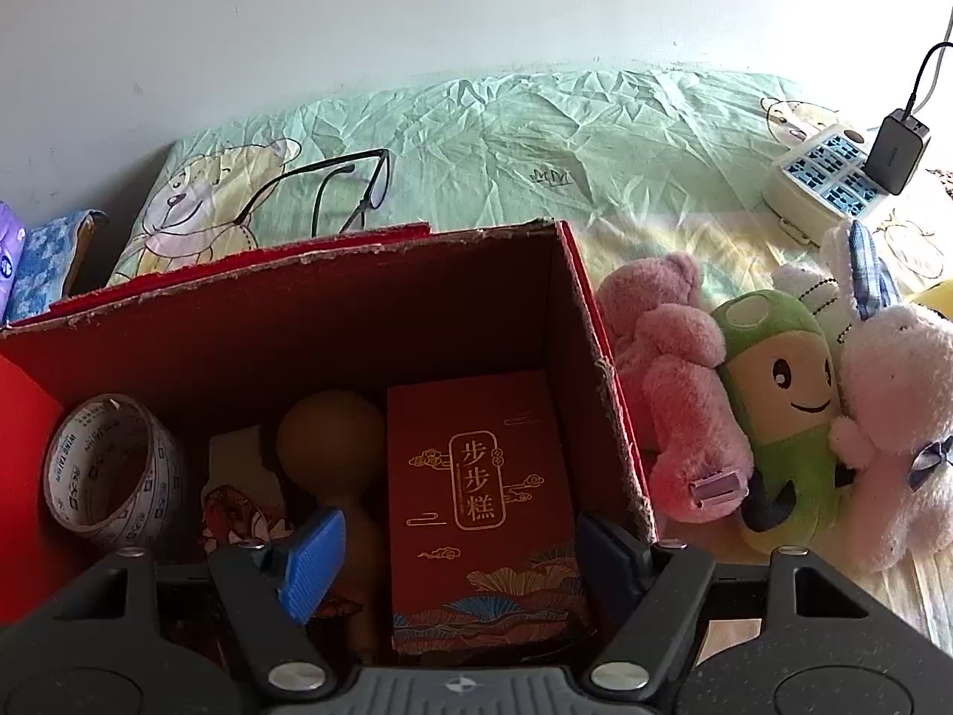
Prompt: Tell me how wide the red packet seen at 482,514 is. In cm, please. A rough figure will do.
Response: Approximately 8 cm.

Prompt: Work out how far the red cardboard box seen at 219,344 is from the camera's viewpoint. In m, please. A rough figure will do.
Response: Approximately 0.24 m.

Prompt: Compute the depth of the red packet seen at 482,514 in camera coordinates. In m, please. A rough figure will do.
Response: Approximately 0.24 m.

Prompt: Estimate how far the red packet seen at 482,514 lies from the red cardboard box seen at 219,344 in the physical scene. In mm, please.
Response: Approximately 145 mm.

